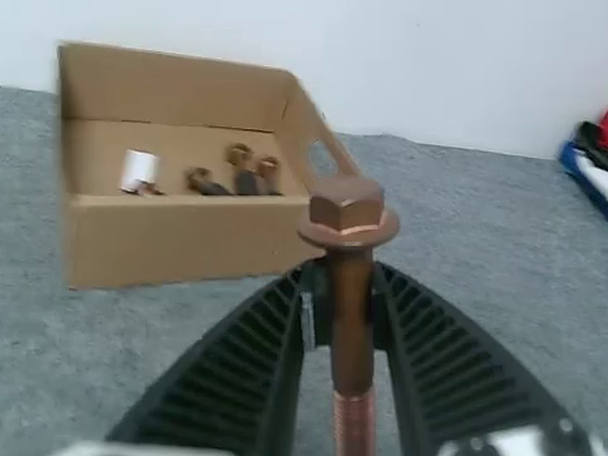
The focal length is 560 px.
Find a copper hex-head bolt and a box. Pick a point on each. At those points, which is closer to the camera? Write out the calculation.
Copper hex-head bolt: at (347, 222), depth ~ 11.5 cm
Box: at (179, 109), depth ~ 48.1 cm
Depths: 11.5 < 48.1
Closer: copper hex-head bolt
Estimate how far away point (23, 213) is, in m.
0.355
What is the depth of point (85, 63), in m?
0.423
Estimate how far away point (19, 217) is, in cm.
35.2
